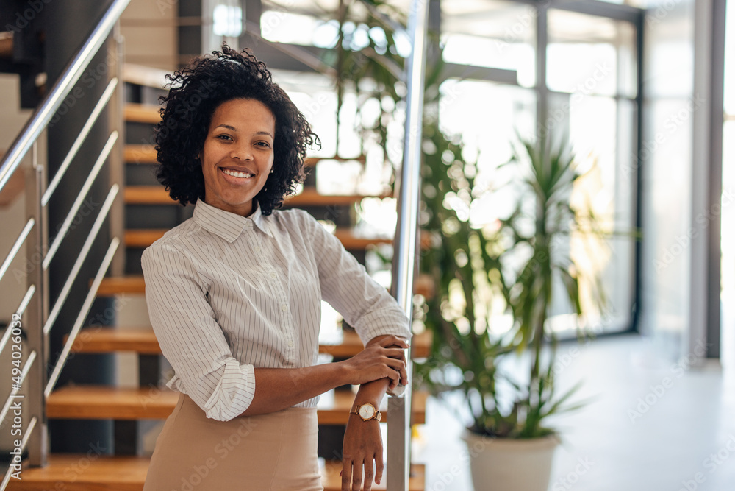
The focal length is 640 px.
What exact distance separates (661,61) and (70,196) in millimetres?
5394

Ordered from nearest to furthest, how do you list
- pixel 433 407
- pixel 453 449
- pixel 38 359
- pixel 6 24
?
pixel 38 359, pixel 6 24, pixel 453 449, pixel 433 407

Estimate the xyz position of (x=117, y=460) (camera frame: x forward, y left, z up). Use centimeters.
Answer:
(196, 77, -66)

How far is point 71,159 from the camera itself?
2.23 m

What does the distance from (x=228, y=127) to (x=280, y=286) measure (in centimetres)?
32

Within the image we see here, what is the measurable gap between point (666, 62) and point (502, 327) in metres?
2.79

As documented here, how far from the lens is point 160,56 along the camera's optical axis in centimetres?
402

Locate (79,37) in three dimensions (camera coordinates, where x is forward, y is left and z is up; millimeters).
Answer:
(2250, 1010, 728)

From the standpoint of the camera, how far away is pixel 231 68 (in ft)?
4.03

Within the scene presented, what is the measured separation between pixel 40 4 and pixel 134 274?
41.1 inches

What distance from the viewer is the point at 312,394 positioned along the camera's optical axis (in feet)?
3.80

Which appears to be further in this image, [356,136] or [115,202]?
[356,136]

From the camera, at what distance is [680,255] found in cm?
534

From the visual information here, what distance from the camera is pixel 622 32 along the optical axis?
6.29 metres

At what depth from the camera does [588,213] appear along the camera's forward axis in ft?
10.4

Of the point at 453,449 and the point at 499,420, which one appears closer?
the point at 499,420

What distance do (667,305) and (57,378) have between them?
509 centimetres

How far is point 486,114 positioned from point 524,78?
1.69ft

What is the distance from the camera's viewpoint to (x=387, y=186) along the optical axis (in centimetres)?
323

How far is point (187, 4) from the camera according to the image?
3.96 metres

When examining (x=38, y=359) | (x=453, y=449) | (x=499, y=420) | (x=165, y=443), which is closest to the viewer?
(x=165, y=443)

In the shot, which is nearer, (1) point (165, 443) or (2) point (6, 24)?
(1) point (165, 443)

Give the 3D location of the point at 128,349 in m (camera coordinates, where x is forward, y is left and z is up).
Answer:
(2.13, 0.79, -0.34)
